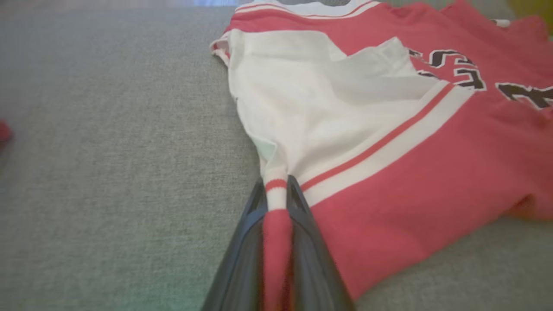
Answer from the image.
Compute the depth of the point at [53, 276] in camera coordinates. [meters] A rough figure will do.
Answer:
It's about 0.08 metres away.
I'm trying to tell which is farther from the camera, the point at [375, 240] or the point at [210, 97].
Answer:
Farther: the point at [210, 97]
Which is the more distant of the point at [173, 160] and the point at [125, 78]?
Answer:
The point at [125, 78], I'd say.
